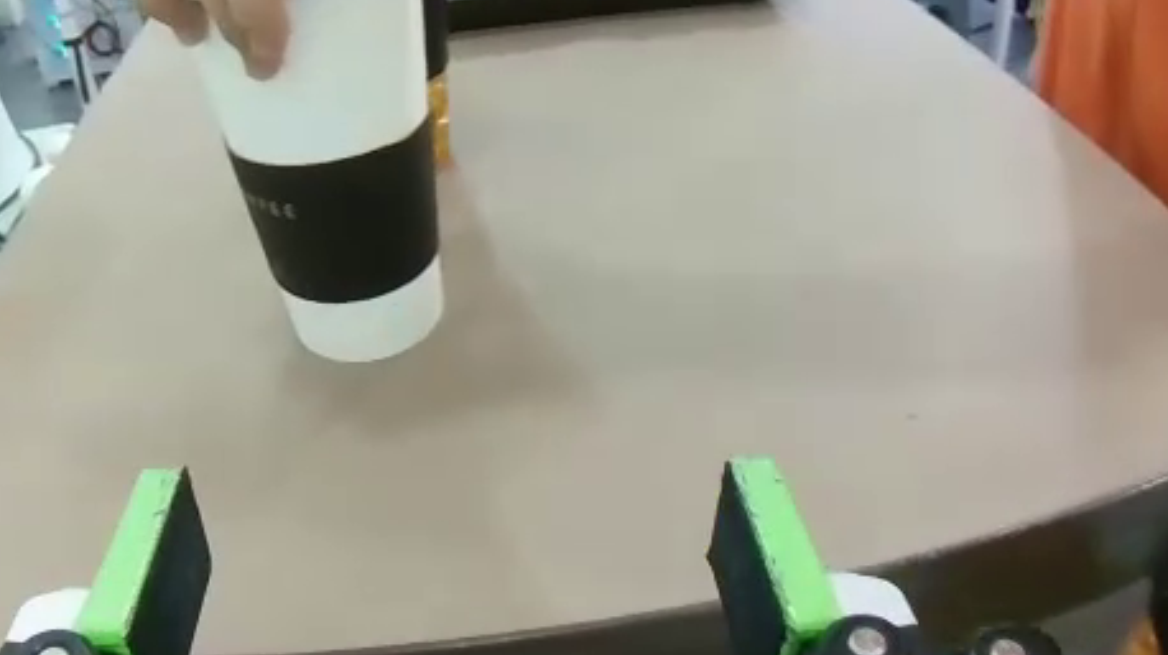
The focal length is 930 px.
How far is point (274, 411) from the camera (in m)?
0.331
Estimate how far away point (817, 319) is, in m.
0.339
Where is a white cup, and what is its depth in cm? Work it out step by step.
Location: (330, 146)
Endpoints: (222, 134), (430, 124)
Span in pixels = sqrt((430 - 222)^2 + (134 - 124)^2) = 208 px
Physical span: about 7.1 cm
Depth = focal length * physical span / span in pixels = 930 * 7.1 / 208 = 31.7 cm
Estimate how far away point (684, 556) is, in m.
0.257
